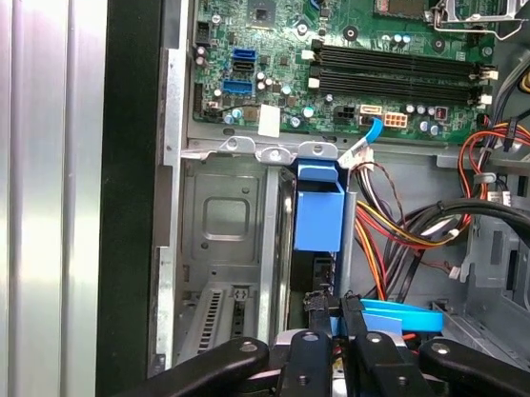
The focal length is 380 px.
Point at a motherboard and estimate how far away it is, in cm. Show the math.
Position in the image: (312, 29)
Edge pixels: (194, 26), (494, 43)
Apparent size = √((494 − 194)² + (43 − 26)²) = 300 px
True size ≈ 24.5 cm
Distance from the camera = focal length × true size / apparent size = 380 × 24.5 / 300 = 31.0 cm
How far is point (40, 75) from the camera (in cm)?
13.1
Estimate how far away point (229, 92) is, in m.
0.29
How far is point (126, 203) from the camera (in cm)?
13.9
